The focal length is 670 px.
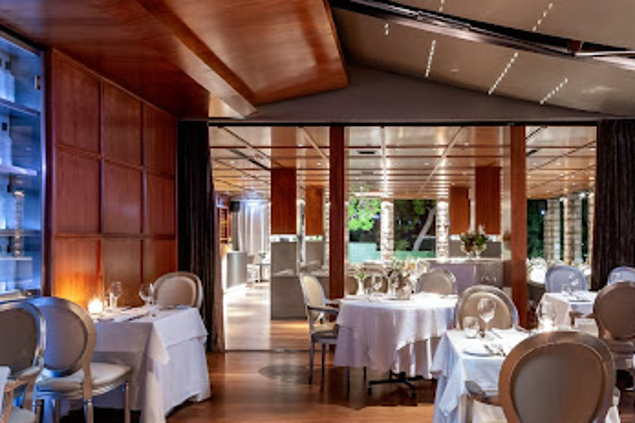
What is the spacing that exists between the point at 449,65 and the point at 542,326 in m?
4.39

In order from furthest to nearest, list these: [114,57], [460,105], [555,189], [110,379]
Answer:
[555,189] > [460,105] > [114,57] > [110,379]

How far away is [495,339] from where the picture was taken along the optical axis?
3.67 metres

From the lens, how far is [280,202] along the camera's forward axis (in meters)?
12.5

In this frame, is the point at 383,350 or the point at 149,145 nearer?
the point at 383,350

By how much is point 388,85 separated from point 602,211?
3106 mm

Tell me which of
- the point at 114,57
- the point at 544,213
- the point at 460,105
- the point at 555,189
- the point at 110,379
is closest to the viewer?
the point at 110,379

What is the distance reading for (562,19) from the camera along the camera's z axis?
5.34 metres

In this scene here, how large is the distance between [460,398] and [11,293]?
3337 millimetres

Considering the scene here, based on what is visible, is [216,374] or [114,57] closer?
[114,57]

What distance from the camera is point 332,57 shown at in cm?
679

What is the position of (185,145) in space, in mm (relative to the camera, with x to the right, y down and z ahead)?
(-1599, -803, 8400)

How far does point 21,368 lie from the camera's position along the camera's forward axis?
3.72m

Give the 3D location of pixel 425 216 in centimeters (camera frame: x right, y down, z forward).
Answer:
(361, 19, 2191)

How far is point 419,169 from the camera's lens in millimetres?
12227

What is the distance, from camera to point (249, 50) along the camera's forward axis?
5960mm

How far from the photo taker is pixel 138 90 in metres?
6.81

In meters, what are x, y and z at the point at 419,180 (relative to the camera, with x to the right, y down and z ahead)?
(2.20, -0.65, 14.06)

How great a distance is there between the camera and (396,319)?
585 cm

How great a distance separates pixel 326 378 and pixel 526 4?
394 centimetres

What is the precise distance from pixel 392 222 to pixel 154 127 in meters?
13.1

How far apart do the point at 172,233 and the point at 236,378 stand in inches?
81.9

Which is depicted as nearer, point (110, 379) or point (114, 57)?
point (110, 379)
